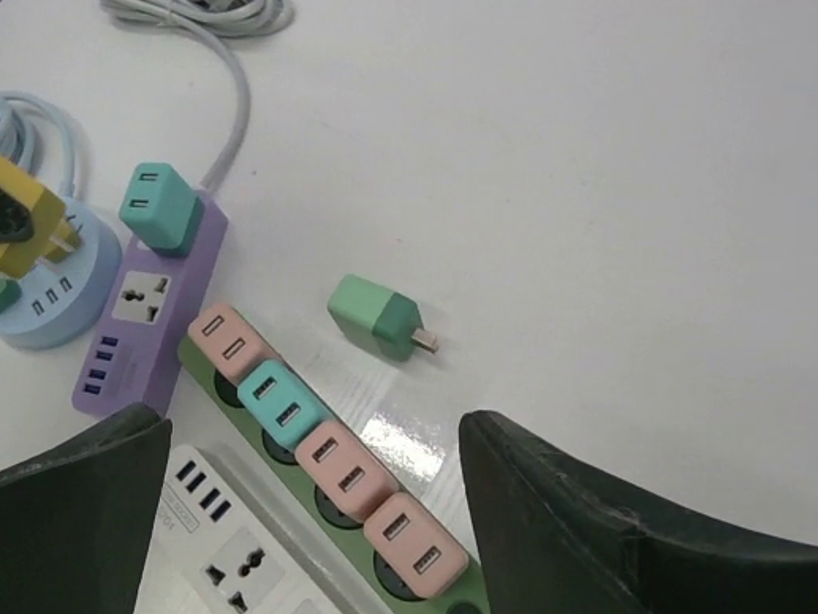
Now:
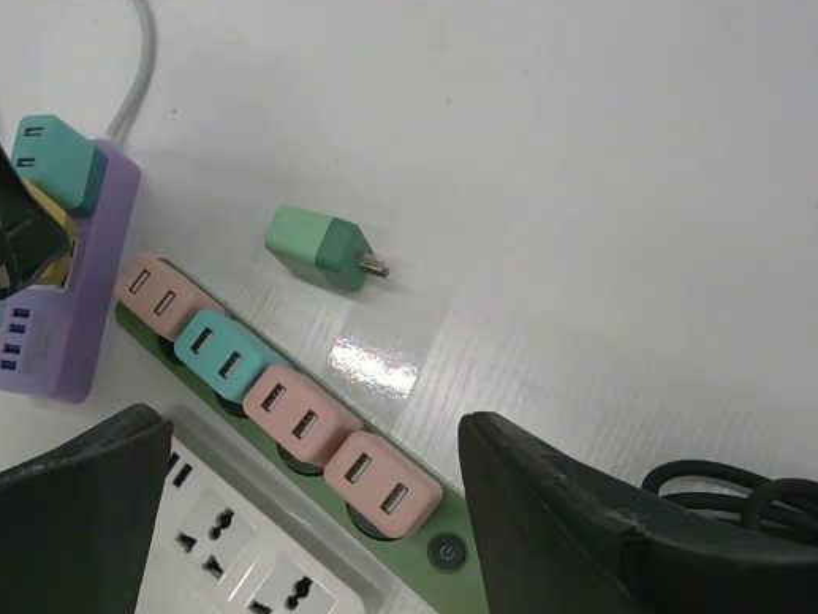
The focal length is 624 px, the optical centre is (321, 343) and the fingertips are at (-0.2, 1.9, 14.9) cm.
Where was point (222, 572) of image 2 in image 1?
[246, 609]
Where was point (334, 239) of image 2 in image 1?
[393, 312]
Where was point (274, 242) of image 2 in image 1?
[337, 307]
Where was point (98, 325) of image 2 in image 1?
[177, 361]
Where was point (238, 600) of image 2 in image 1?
out of view
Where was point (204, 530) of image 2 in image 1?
[235, 566]
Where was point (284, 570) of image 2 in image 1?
out of view
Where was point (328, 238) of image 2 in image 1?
[387, 310]
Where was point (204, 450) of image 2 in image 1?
[242, 490]
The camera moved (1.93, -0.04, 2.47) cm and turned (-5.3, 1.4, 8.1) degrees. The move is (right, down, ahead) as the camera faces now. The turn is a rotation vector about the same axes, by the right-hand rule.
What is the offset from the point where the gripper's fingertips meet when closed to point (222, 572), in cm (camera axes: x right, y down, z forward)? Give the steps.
In image 1: (246, 609)
Lens distortion: small
Without the rotation = (246, 609) rotated by (5.3, -1.4, -8.1) degrees = (266, 553)
Shift in x = 266 - 222 = 44 px
Pixels from centre = 266 - 321 = -55 px
Depth = (focal length * move right - pixels from centre * move ahead) / shift = (624 * 1.93 - (-55) * 2.47) / 44 = (1204.32 - (-135.85)) / 44 = 1340.17 / 44 = 30.5 cm
Right of the camera = (x - centre x) * depth / focal length = (222 - 321) * 30.5 / 624 = -4.8 cm
Down from the camera = (y - centre y) * depth / focal length = (572 - 343) * 30.5 / 624 = 11.2 cm
From the fingertips = (right, down, depth) - fingertips = (-4.8, 11.2, 30.5) - (-0.2, 1.9, 14.9) = (-4.6, 9.3, 15.6) cm
Would closing now pinch that exact spot? no
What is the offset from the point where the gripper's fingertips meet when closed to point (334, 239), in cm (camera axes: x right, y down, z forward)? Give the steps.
In image 1: (393, 312)
Lens distortion: small
Without the rotation = (393, 312) rotated by (5.3, -1.4, -8.1) degrees = (369, 245)
Shift in x = 369 - 334 = 35 px
Pixels from centre = 369 - 321 = 48 px
Depth = (focal length * move right - pixels from centre * move ahead) / shift = (624 * 1.93 - 48 * 2.47) / 35 = (1204.32 - 118.56) / 35 = 1085.76 / 35 = 31.0 cm
Right of the camera = (x - centre x) * depth / focal length = (334 - 321) * 31.0 / 624 = 0.6 cm
Down from the camera = (y - centre y) * depth / focal length = (239 - 343) * 31.0 / 624 = -5.2 cm
From the fingertips = (right, down, depth) - fingertips = (0.6, -5.2, 31.0) - (-0.2, 1.9, 14.9) = (0.8, -7.1, 16.1) cm
Would closing now pinch that exact spot? no
